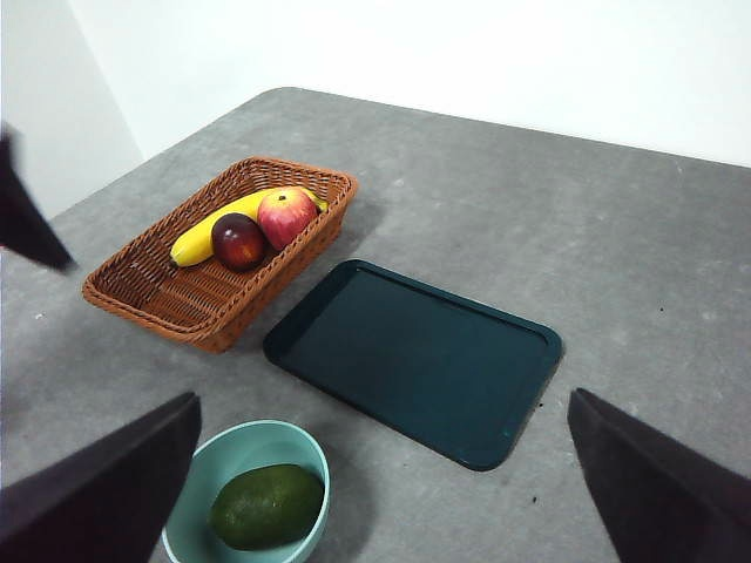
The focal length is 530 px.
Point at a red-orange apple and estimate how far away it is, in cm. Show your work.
Position in the image: (285, 212)
Endpoints: (263, 231), (308, 195)
Apparent size = √((308 − 263)² + (231 − 195)²) = 58 px
True size ≈ 6.6 cm
Distance from the camera = focal length × true size / apparent size = 530 × 6.6 / 58 = 60.3 cm
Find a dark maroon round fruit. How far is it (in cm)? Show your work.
Position in the image: (238, 239)
Endpoints: (217, 222), (259, 263)
Apparent size = √((259 − 217)² + (263 − 222)²) = 59 px
True size ≈ 6.5 cm
Distance from the camera = focal length × true size / apparent size = 530 × 6.5 / 59 = 58.4 cm
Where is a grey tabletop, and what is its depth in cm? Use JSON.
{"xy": [656, 248], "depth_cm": 58.3}
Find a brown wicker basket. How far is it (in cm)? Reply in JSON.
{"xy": [154, 299], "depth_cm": 60.5}
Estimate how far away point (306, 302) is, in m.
0.58
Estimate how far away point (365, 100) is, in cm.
94.9
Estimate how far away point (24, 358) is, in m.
0.58
